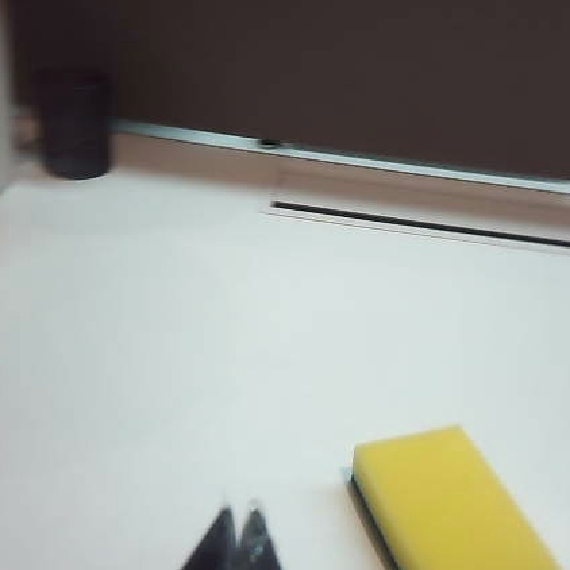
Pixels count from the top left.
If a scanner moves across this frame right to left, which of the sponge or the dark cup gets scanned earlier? the sponge
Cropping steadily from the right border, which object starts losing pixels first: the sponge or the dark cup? the sponge
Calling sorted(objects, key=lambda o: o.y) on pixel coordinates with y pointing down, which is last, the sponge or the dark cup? the sponge
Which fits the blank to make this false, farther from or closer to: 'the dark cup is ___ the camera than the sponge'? closer to
